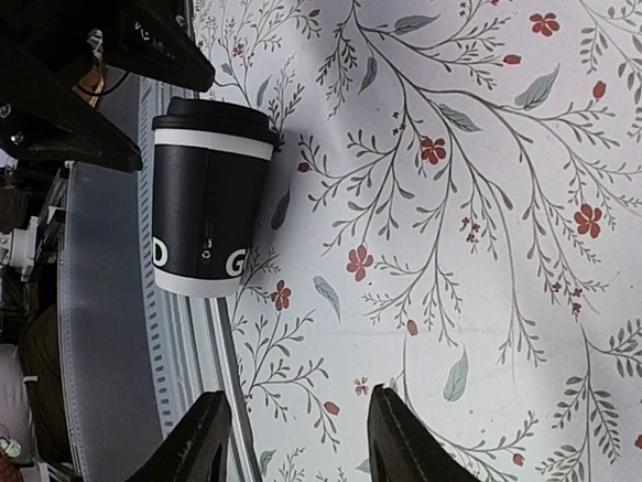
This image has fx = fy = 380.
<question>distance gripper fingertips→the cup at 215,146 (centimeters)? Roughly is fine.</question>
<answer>Around 16 cm, I'd say.</answer>
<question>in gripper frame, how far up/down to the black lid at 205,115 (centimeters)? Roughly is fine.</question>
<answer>Go 5 cm up.</answer>
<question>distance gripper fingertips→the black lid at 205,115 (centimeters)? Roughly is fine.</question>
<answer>Around 17 cm, I'd say.</answer>
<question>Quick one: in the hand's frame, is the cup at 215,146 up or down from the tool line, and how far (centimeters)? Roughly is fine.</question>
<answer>The gripper should go 3 cm up.</answer>
